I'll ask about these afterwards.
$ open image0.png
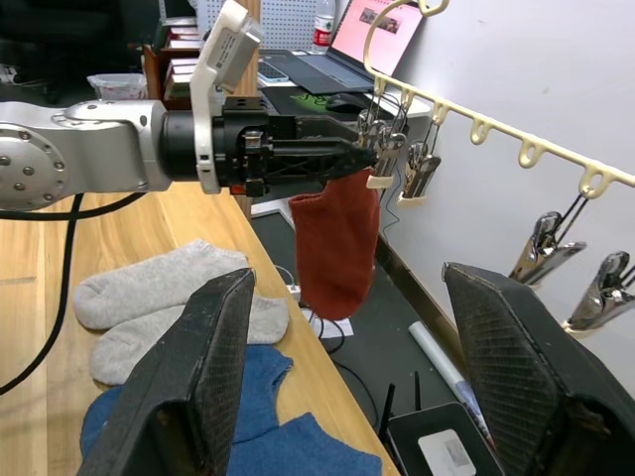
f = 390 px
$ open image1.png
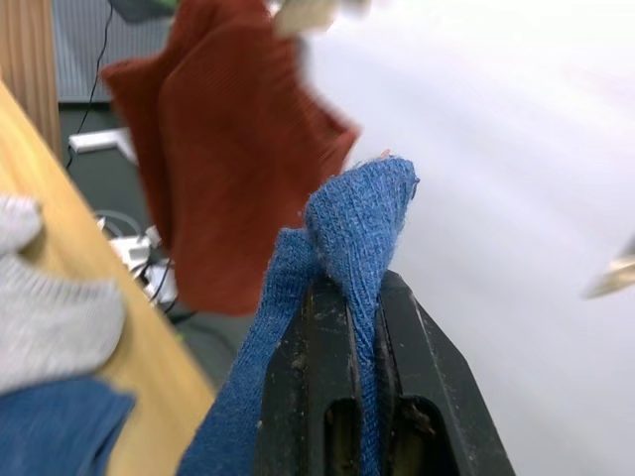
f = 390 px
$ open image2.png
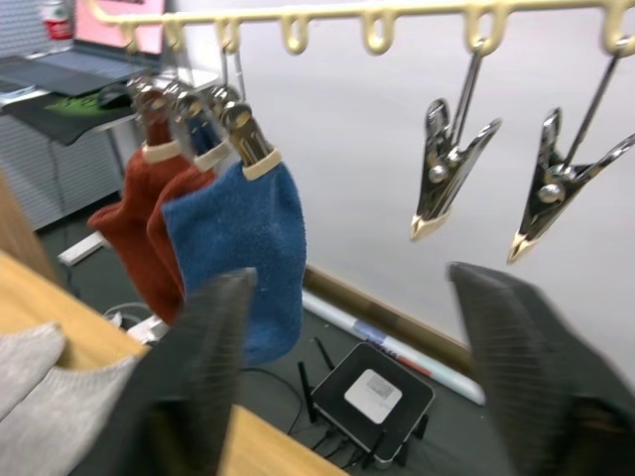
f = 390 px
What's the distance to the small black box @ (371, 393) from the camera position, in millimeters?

943

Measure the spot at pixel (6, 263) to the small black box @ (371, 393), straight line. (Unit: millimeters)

795

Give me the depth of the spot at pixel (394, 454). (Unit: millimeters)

843

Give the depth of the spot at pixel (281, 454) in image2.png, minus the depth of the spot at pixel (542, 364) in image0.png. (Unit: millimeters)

193

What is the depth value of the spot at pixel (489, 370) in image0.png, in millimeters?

78

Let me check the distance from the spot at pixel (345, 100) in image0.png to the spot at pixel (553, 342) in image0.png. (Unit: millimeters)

1008

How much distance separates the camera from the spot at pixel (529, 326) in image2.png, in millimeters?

72

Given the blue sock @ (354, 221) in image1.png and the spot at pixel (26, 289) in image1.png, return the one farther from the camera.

spot at pixel (26, 289) in image1.png

